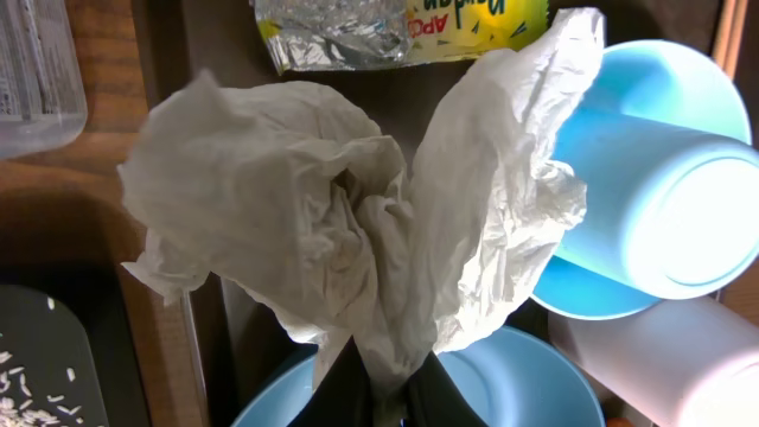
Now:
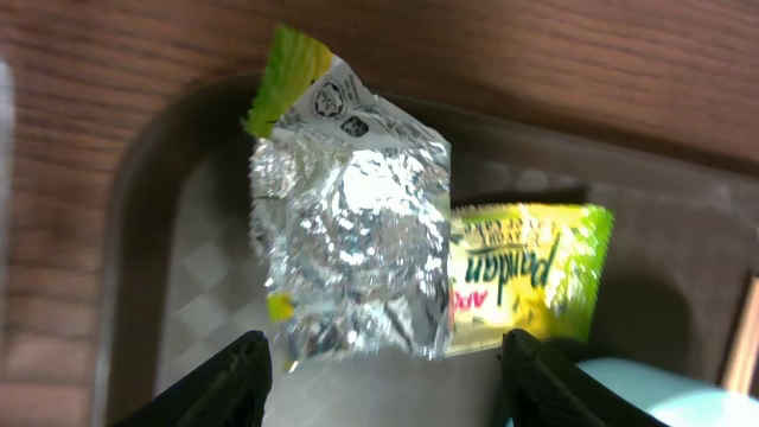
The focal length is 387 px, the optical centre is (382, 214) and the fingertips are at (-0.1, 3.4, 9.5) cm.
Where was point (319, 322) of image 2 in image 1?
[302, 38]
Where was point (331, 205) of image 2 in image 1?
out of view
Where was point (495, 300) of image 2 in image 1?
[454, 24]
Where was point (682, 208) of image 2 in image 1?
out of view
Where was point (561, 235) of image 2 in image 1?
out of view
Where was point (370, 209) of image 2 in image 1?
out of view
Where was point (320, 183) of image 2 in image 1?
out of view
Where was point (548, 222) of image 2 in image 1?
out of view
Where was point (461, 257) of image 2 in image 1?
out of view
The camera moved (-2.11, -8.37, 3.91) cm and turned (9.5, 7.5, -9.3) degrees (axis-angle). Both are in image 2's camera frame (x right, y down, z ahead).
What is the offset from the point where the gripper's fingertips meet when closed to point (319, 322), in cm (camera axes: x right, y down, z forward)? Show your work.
Same point in image 1: (302, 38)
Lens distortion: small
Corrected for the turn = (302, 38) rotated by (-9.5, -7.5, 9.3) degrees = (278, 92)
Shift in y = 92 - 322 = -230 px
Pixels from centre = 92 - 214 = -122 px
Depth = (focal length × move down - pixels from centre × move ahead) / shift = (387 × (-8.37) - (-122) × 3.91) / (-230) = (-3239.19 - (-477.02)) / (-230) = -2762.17 / (-230) = 12.0 cm
Right of the camera = (x - centre x) × depth / focal length = (319 - 382) × 12.0 / 387 = -2.0 cm
Down from the camera = (y - centre y) × depth / focal length = (322 - 214) × 12.0 / 387 = 3.3 cm
From the fingertips = (right, down, depth) - fingertips = (-2.0, 3.3, 12.0) - (-0.1, 3.4, 9.5) = (-1.9, -0.1, 2.5) cm
Would the fingertips close on that exact spot? no
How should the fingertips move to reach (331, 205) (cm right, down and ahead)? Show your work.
Same point in image 1: out of view, so can't triangulate
Estimated depth ≈ 10.3 cm
Right of the camera = (x - centre x) × depth / focal length = (331 - 382) × 10.3 / 387 = -1.4 cm
Down from the camera = (y - centre y) × depth / focal length = (205 - 214) × 10.3 / 387 = -0.2 cm
From the fingertips = (right, down, depth) - fingertips = (-1.4, -0.2, 10.3) - (-0.1, 3.4, 9.5) = (-1.3, -3.6, 0.8) cm
Would the fingertips close on that exact spot? no
